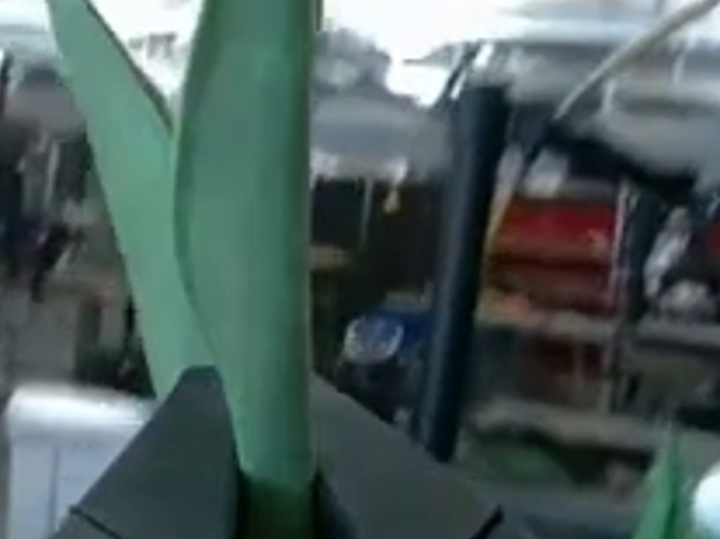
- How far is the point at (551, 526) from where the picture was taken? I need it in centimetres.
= 104.0
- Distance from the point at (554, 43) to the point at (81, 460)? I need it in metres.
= 2.809
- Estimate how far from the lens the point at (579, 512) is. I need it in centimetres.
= 105.1
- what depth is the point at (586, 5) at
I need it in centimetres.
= 485.0
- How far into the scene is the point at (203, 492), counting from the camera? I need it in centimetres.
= 7.8
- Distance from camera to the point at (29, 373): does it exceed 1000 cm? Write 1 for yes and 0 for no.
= 0
